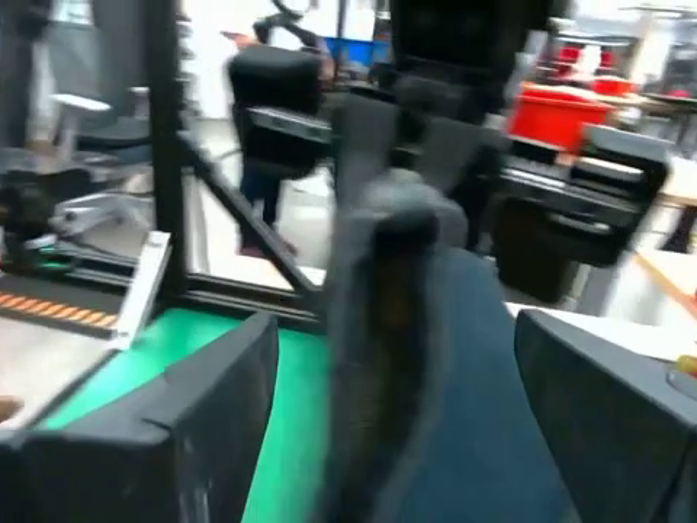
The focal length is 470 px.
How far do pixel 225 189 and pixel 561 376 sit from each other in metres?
0.520

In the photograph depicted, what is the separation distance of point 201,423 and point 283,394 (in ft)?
1.480

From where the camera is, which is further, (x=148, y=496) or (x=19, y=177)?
(x=19, y=177)

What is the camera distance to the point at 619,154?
0.168m

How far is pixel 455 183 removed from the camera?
6.97 inches

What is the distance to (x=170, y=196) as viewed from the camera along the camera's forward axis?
0.560m

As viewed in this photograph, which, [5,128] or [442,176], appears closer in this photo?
[442,176]

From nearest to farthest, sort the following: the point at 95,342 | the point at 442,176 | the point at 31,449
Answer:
the point at 31,449, the point at 442,176, the point at 95,342

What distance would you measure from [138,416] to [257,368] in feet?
0.100

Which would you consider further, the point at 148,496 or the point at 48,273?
the point at 48,273

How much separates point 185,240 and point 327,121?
1.424 ft

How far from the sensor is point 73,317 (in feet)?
1.945

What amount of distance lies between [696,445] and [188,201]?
57.3 centimetres

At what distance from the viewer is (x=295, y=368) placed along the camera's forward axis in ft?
1.780

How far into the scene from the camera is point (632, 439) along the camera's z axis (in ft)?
0.227

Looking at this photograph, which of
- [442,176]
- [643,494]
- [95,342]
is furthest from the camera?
[95,342]

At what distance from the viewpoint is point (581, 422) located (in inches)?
3.22

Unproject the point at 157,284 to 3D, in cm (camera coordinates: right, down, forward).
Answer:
(-23.3, 2.7, 57.2)

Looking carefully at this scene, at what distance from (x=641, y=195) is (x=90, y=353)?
554 mm

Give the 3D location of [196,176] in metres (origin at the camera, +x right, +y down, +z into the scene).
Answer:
(-0.178, -0.100, 0.551)

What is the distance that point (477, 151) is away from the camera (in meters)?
0.175

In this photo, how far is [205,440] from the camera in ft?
0.224

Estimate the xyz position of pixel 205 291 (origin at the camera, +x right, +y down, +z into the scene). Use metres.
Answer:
(-0.190, 0.039, 0.624)
